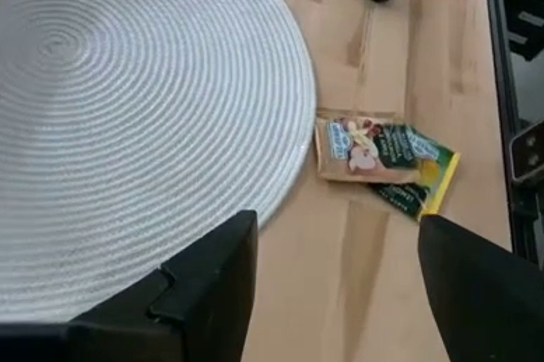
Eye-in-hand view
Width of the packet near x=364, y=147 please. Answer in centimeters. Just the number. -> 7.4
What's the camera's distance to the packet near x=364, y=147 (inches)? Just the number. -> 13.0
